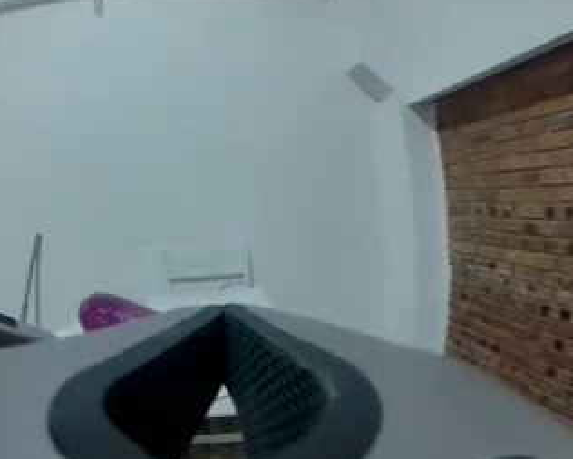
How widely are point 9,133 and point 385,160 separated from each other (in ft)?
5.865

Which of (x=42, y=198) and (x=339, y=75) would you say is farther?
(x=339, y=75)

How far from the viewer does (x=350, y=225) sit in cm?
132.9

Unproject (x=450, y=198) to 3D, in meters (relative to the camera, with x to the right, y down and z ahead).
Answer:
(0.773, -0.116, 1.245)

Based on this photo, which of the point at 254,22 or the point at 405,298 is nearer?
the point at 254,22

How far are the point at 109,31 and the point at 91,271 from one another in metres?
1.092

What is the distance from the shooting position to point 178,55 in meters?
0.979

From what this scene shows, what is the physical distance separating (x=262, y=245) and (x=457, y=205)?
0.902m

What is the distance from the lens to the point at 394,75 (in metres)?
1.182

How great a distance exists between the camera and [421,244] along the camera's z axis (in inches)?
50.22

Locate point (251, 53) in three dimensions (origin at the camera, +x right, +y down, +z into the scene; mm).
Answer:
(-138, -800, 1084)

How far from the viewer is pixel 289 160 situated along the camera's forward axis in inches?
47.08

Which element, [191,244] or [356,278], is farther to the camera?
[356,278]

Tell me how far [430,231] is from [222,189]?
0.978 metres

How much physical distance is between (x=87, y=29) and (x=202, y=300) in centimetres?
130.6

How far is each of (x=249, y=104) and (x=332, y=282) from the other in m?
0.899

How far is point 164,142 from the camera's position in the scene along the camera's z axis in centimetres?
101.5

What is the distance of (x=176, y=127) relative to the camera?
1.023m

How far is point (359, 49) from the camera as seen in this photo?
3.714 feet

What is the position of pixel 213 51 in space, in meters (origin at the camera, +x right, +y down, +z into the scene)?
(-0.308, -0.790, 1.026)

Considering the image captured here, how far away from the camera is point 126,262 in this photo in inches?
40.49
